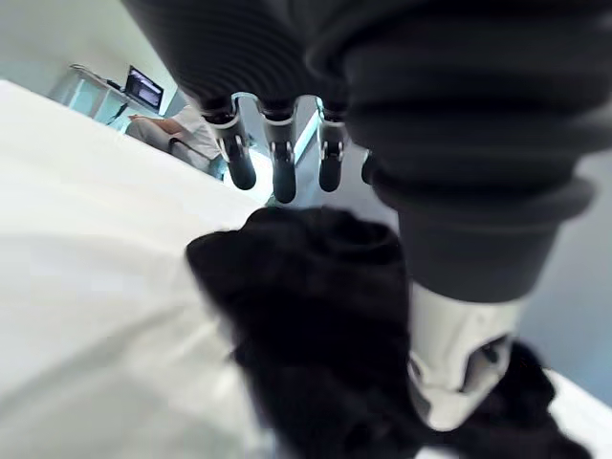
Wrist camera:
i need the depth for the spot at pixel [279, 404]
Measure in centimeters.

That's 13.6 centimeters.

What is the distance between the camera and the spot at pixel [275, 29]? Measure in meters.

About 0.063 meters.

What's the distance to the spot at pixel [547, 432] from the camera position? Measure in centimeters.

That's 17.1 centimeters.

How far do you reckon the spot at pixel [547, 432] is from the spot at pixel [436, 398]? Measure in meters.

About 0.153 meters apart.

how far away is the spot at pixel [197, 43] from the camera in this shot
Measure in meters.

The camera is 0.071 meters from the spot at pixel [197, 43].

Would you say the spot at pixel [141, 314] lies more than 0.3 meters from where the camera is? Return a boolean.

false

